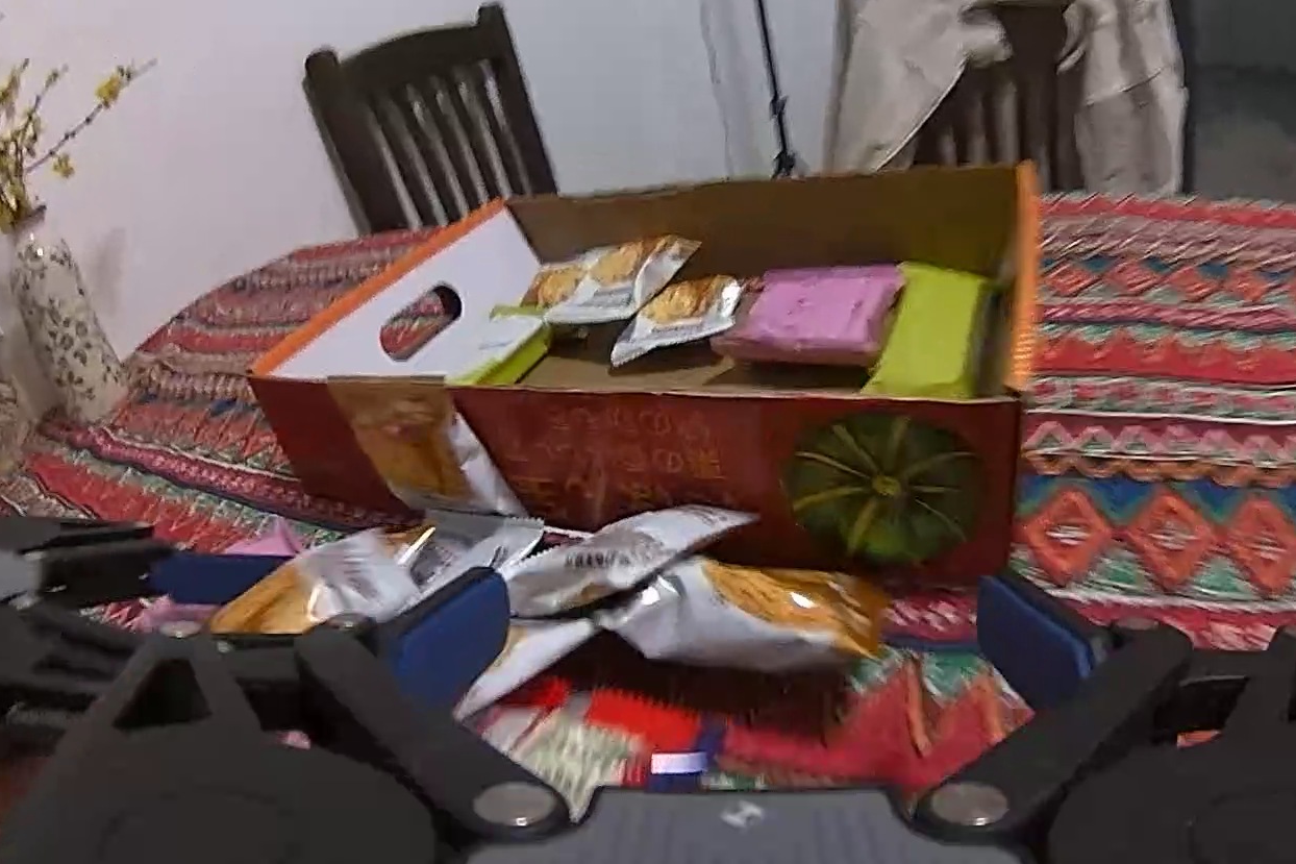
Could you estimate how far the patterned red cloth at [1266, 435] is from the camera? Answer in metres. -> Estimated at 0.252 m.
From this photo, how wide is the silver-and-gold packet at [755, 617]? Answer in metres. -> roughly 0.028 m
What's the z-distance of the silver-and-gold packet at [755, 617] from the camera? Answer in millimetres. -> Its depth is about 188 mm.
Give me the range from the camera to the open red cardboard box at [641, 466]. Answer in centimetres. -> Its depth is about 24.2 cm.
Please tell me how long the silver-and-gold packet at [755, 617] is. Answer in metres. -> I'd say 0.066 m.
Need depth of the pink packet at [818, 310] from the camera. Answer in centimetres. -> 35.9 cm.
